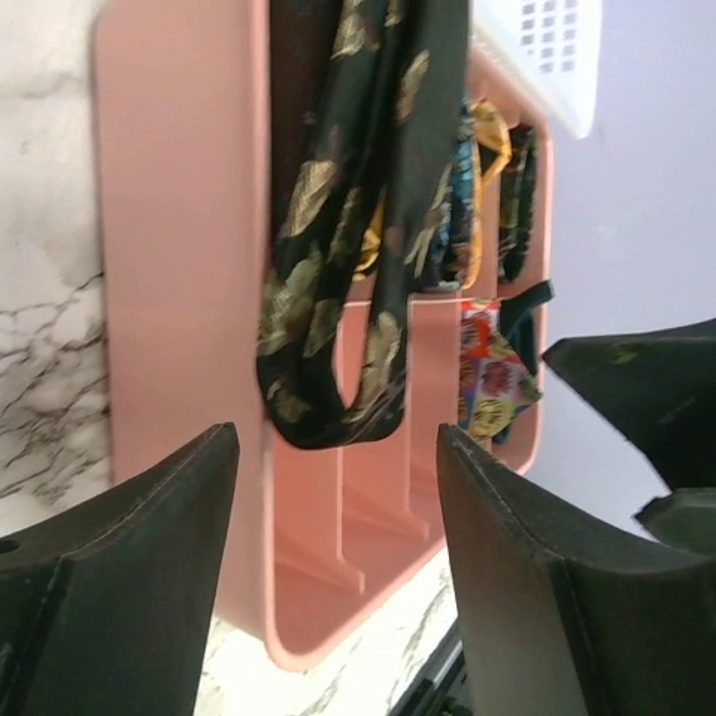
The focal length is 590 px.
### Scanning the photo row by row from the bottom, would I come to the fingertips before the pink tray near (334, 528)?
no

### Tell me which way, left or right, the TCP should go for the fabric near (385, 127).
right

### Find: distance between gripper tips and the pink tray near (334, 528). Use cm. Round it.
9 cm

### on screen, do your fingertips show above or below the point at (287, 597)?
above

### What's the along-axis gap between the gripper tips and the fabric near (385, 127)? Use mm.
63 mm

